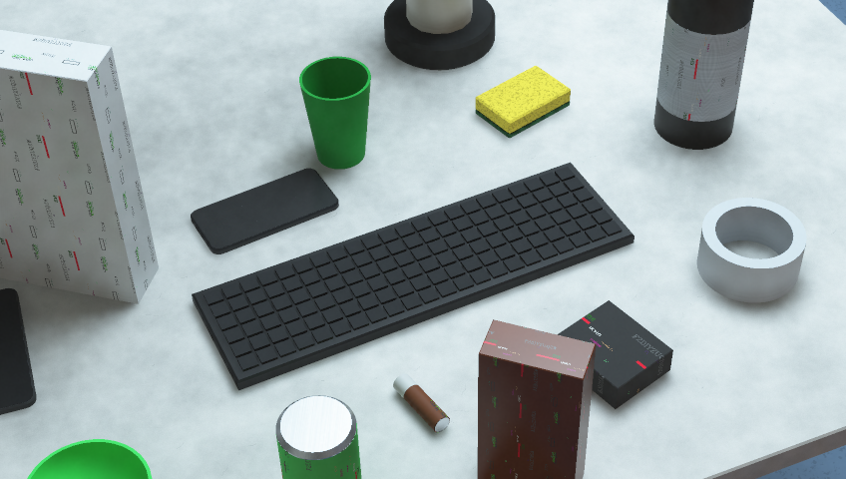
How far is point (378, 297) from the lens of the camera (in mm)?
1401

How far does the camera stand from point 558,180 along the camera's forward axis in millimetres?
1520

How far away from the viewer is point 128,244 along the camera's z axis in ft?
4.511

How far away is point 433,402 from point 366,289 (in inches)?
6.22

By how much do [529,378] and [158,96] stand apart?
0.715 metres

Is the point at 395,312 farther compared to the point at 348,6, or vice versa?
the point at 348,6

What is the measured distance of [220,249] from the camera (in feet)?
4.818

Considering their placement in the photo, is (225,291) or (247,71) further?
(247,71)

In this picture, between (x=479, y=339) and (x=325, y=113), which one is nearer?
(x=479, y=339)

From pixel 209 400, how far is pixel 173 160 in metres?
0.354

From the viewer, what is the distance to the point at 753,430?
1.294m

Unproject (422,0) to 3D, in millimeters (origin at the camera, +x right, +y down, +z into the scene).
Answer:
(-1, -277, 1657)

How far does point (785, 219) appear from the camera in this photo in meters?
1.424

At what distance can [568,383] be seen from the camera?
1.126 m

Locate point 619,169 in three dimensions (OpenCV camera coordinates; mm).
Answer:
(214, -77, 1556)

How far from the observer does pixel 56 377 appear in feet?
4.456

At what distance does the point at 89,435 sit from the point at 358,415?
0.247 m
